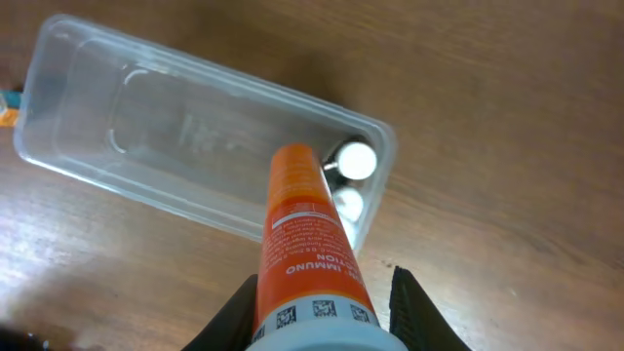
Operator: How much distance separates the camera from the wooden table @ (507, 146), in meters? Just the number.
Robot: 0.370
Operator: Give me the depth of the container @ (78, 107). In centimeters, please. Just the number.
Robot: 34.6
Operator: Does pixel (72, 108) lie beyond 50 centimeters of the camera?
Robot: no
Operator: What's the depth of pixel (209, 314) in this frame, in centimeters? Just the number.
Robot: 38.7
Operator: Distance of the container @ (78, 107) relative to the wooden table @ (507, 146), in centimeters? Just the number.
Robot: 49.1
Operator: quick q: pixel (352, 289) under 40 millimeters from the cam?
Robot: no
